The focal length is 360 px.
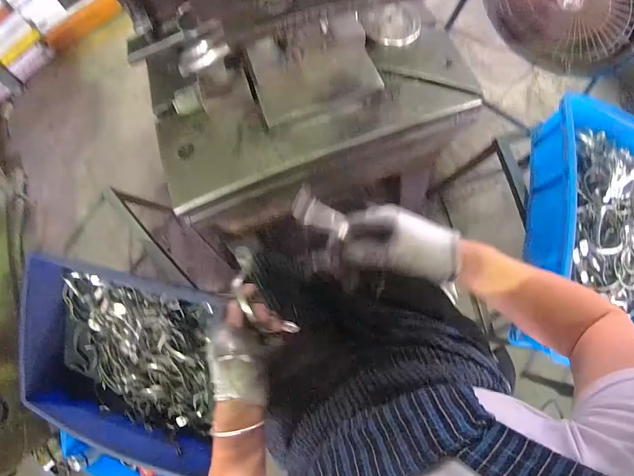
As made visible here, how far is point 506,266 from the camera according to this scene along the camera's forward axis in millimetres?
312

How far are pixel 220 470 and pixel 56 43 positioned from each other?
71.02 inches

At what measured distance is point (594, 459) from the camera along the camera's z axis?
126mm

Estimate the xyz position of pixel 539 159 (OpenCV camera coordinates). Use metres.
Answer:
(0.451, -0.155, 0.610)

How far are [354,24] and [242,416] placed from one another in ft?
1.474

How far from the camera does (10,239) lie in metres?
1.105

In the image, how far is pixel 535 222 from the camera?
588 millimetres

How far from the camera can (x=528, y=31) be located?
2.252 ft

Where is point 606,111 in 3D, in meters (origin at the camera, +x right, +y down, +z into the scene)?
(0.568, -0.244, 0.497)

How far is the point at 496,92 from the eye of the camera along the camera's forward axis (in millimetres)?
1162

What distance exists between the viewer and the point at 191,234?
126.7cm

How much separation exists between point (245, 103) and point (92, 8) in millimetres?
1634

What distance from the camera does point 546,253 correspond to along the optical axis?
1.748ft

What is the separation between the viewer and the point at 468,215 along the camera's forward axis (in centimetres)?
118.2

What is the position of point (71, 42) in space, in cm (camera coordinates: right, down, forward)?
(-117.5, -88.5, 119.0)
